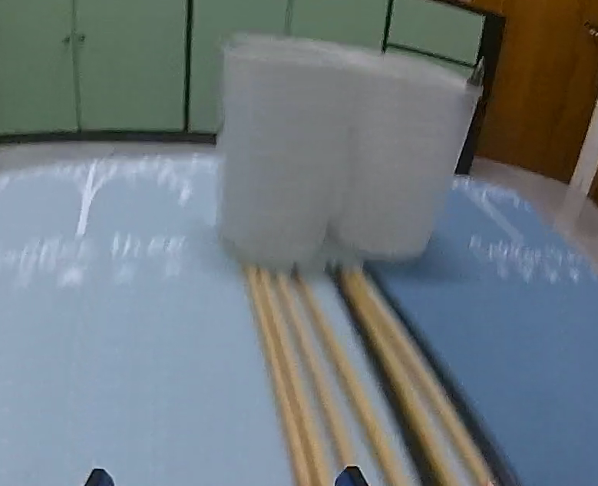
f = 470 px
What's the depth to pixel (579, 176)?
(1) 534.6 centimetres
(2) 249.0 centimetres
(2) 249.0 centimetres
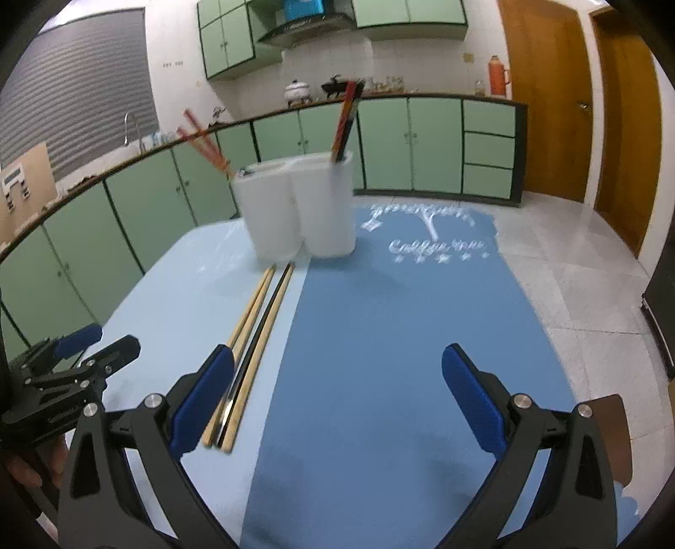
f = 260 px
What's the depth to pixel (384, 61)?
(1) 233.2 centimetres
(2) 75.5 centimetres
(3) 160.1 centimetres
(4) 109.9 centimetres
(3) 160.1 centimetres
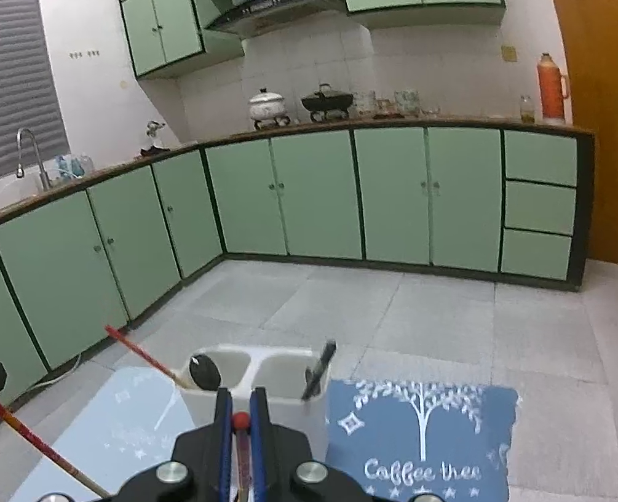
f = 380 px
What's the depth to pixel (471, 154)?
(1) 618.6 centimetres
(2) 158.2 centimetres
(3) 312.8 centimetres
(2) 158.2 centimetres
